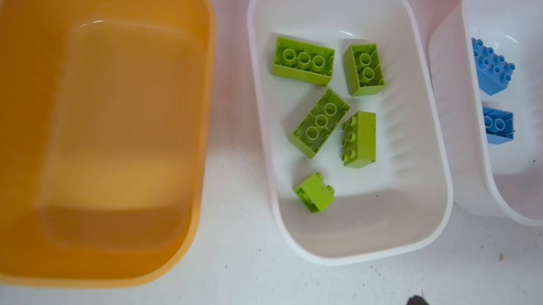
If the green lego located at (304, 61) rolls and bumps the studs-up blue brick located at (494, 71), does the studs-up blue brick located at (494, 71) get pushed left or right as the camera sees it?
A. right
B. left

A. right

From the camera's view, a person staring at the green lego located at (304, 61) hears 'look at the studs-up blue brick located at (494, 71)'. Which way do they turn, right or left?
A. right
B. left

A. right

